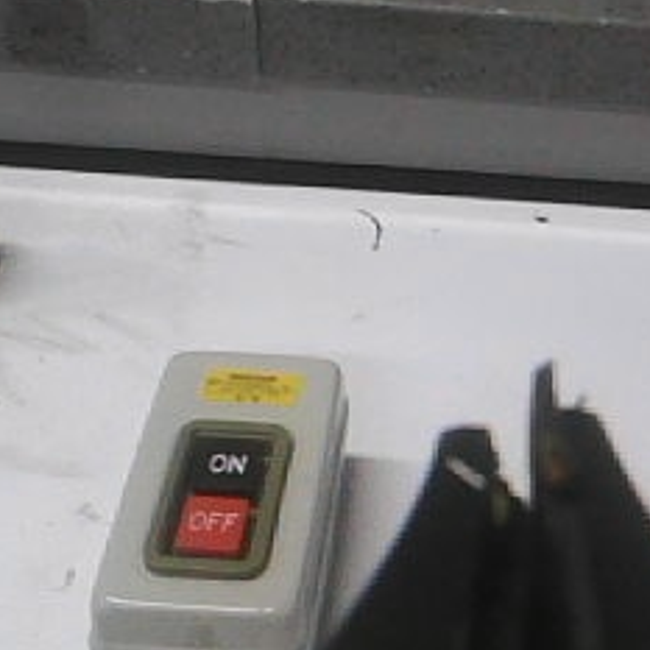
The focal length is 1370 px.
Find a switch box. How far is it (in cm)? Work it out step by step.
Pixel: (213, 573)
Opposite edges: (114, 522), (330, 553)
Size in the image = √((330 − 114)² + (553 − 522)²) = 218 px
Real size ≈ 5.9 cm
Depth = focal length × real size / size in the image = 1370 × 5.9 / 218 = 37.1 cm
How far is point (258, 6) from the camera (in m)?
0.52
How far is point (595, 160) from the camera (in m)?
0.58
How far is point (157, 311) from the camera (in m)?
0.52
